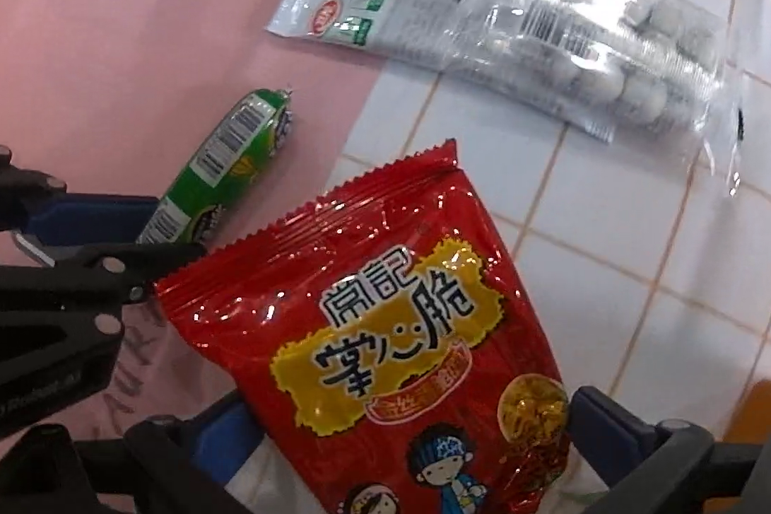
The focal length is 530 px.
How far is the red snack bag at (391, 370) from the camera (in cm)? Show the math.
True span ≈ 6.8 cm
Opposite edges: (267, 431), (529, 303)
Apparent span = sqrt((529 - 267)^2 + (431 - 303)^2) = 292 px
Depth = focal length * true span / apparent span = 530 * 6.8 / 292 = 12.3 cm
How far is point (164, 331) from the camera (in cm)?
17.7
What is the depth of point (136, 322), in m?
0.178
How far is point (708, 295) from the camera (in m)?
0.156
